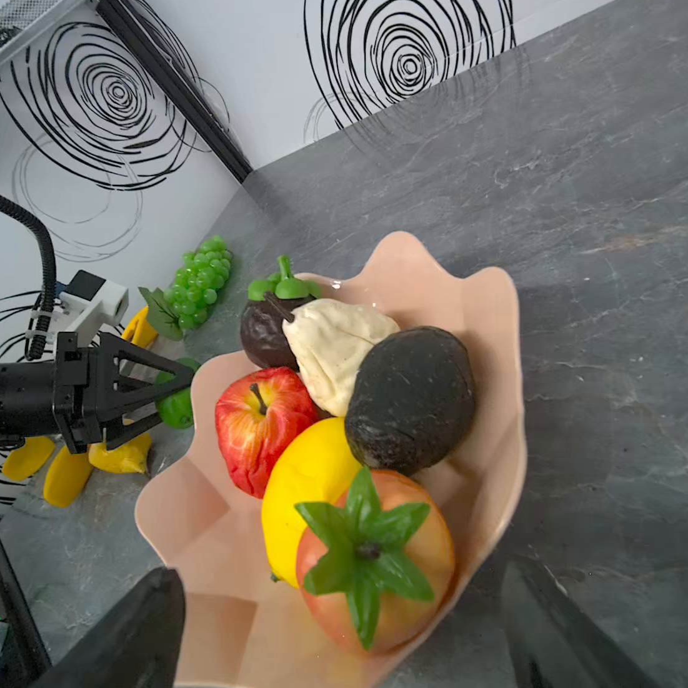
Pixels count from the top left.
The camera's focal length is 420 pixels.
Left or right: which way must the jaws travel to line up with the dark avocado located at (410,414)?
Answer: Right for the dark avocado located at (410,414).
Is 0.3 metres more than the distance from the fingertips to the red apple located at (264,406)? Yes or no?
Answer: Yes.
how far ahead along the gripper direction is the dark avocado located at (410,414)
Answer: 0.079 metres more.
